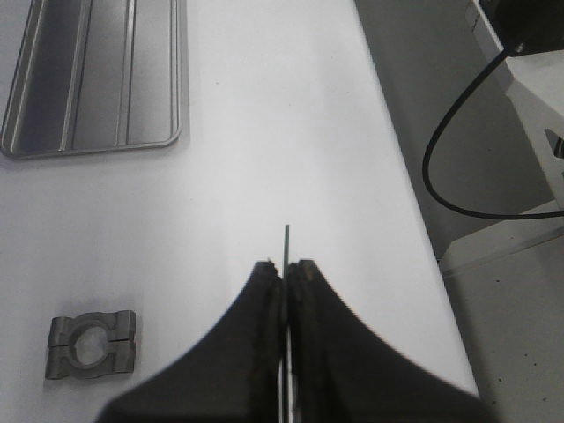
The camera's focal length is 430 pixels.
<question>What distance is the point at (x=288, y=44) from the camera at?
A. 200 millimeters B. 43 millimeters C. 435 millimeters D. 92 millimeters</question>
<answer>C. 435 millimeters</answer>
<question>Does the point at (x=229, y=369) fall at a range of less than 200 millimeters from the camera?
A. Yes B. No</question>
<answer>A. Yes</answer>
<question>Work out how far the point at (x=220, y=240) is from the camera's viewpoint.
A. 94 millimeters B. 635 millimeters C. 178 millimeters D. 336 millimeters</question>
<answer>D. 336 millimeters</answer>
